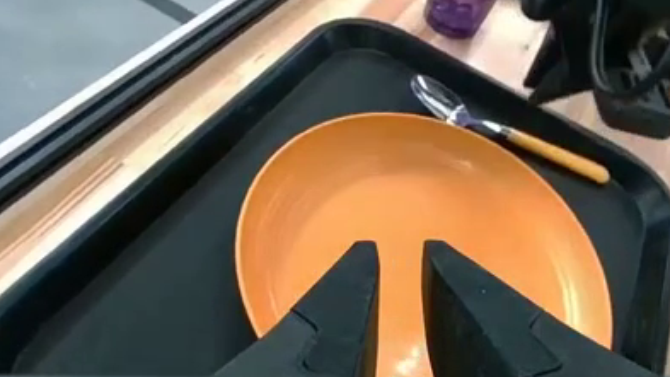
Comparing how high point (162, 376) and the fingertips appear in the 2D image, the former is lower.
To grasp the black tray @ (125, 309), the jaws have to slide left.
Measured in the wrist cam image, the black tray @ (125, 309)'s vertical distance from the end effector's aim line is 13.0 centimetres down.
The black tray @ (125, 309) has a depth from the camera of 32.1 centimetres.
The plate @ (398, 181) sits 42.5 centimetres from the camera.
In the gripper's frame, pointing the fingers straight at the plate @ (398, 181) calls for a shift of 2.2 centimetres right and 9.6 centimetres down.
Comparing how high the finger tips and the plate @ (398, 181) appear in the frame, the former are lower.
